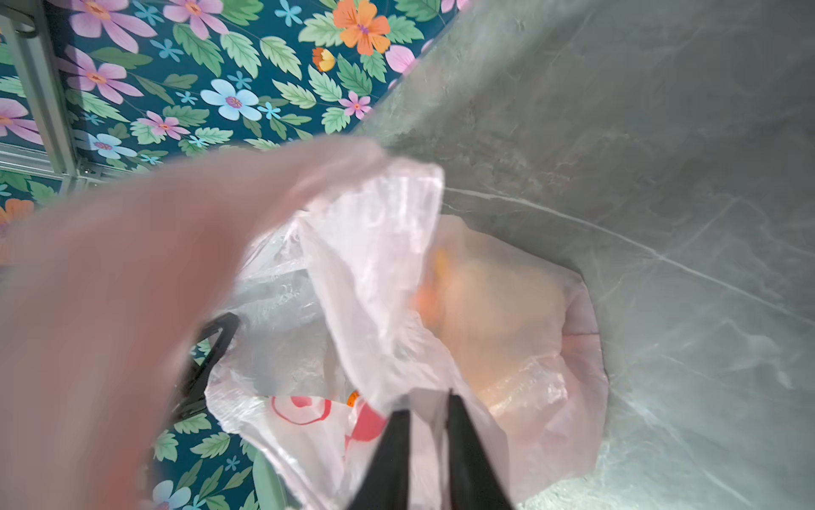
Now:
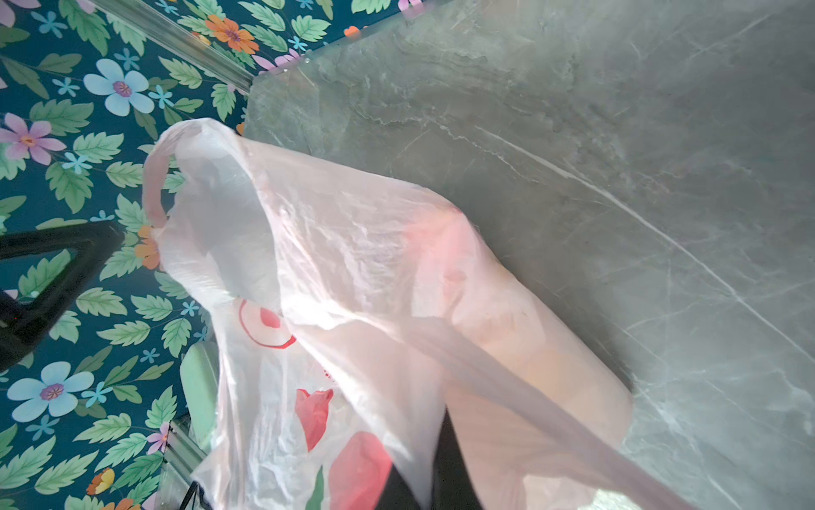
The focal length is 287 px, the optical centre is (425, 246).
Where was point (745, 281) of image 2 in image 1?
[661, 237]
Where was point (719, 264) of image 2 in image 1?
[632, 229]
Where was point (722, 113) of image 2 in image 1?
[588, 96]
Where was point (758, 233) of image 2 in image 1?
[655, 187]
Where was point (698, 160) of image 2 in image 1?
[583, 142]
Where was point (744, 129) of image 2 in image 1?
[611, 101]
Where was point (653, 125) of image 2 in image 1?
[540, 129]
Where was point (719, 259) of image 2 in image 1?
[631, 224]
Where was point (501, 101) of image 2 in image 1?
[431, 157]
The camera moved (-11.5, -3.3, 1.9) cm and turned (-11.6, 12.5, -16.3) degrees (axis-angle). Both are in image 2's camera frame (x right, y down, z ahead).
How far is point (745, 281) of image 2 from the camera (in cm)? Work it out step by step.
Same point in image 1: (661, 237)
Lens distortion: small
With the camera's turn undone = (661, 237) rotated by (11.6, -12.5, 16.3) degrees = (574, 234)
Disparity in x = 574 - 745 = -171 px
Pixels from centre = 574 - 425 = 149 px
Depth = (focal length * move right - pixels from centre * move ahead) / disparity = (287 * (-11.5) - 149 * 1.9) / (-171) = (-3300.5 - 283.1) / (-171) = -3583.6 / (-171) = 21.0 cm
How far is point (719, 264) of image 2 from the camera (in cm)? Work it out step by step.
Same point in image 1: (632, 229)
Lens distortion: small
With the camera's turn undone = (632, 229) rotated by (11.6, -12.5, 16.3) degrees = (556, 221)
Disparity in x = 556 - 719 = -163 px
Pixels from centre = 556 - 425 = 131 px
Depth = (focal length * move right - pixels from centre * move ahead) / disparity = (287 * (-11.5) - 131 * 1.9) / (-163) = (-3300.5 - 248.9) / (-163) = -3549.4 / (-163) = 21.8 cm
